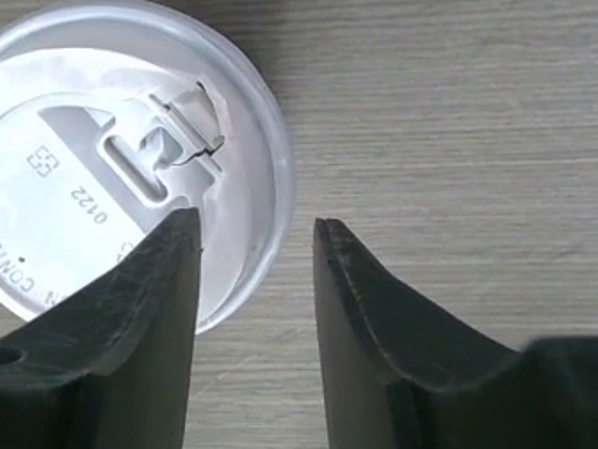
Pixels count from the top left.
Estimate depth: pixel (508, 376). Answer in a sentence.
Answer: The camera is separated from pixel (508, 376) by 0.042 meters.
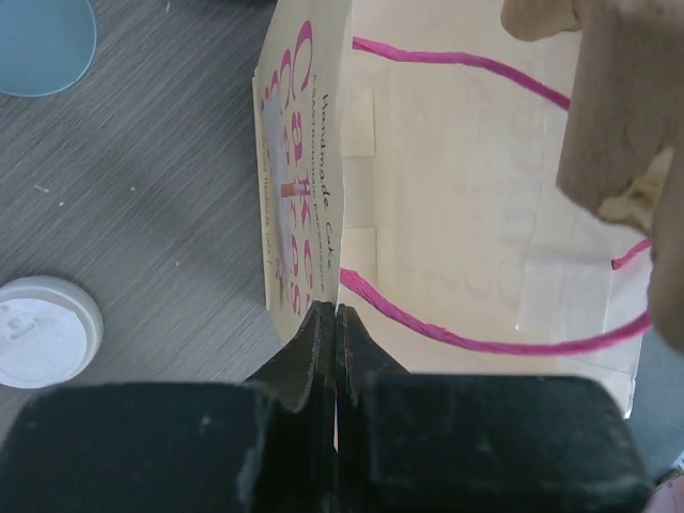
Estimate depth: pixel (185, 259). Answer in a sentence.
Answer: The camera is separated from pixel (185, 259) by 0.373 meters.
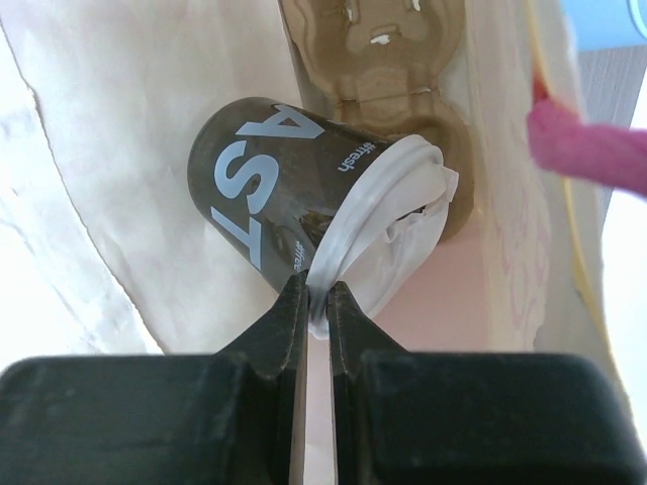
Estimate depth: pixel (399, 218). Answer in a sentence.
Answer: The camera is separated from pixel (399, 218) by 0.149 meters.
